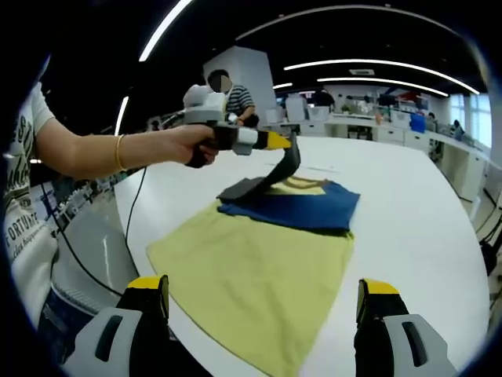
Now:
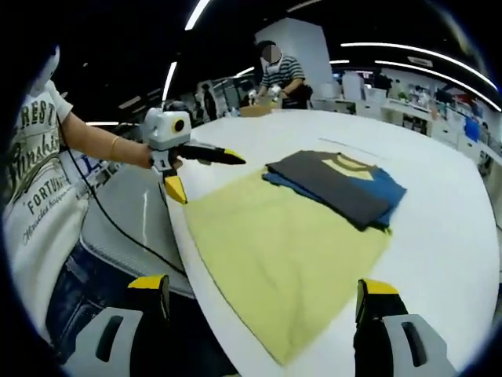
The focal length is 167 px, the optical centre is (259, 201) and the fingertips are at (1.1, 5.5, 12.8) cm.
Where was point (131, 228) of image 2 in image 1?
[98, 273]
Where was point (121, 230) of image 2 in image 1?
[90, 274]
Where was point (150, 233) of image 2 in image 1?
[115, 279]
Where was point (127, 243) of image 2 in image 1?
[97, 288]
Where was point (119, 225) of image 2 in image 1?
[88, 268]
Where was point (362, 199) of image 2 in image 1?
[319, 213]
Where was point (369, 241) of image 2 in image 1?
[335, 249]
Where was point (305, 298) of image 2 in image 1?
[286, 315]
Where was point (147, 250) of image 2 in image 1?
[117, 296]
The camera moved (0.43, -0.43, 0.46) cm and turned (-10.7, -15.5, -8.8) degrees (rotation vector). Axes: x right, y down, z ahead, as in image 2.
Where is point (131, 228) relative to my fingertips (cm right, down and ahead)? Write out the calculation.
Match in image 1: (98, 273)
Lens distortion: too large to triangulate
Depth ≈ 21.8 cm
Right of the camera ≈ -21.6 cm
Down from the camera ≈ 4.6 cm
Offset = (right, down, depth) − fingertips = (-21.6, 4.6, 21.8) − (1.1, 5.5, 12.8) = (-22.7, -0.9, 9.0) cm
Between the fingers? no
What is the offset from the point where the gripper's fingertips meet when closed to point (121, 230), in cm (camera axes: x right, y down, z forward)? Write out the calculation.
Match in image 1: (90, 274)
Lens distortion: too large to triangulate
Depth ≈ 18.7 cm
Right of the camera ≈ -21.0 cm
Down from the camera ≈ 4.4 cm
Offset = (right, down, depth) − fingertips = (-21.0, 4.4, 18.7) − (1.1, 5.5, 12.8) = (-22.1, -1.1, 5.9) cm
Between the fingers? no
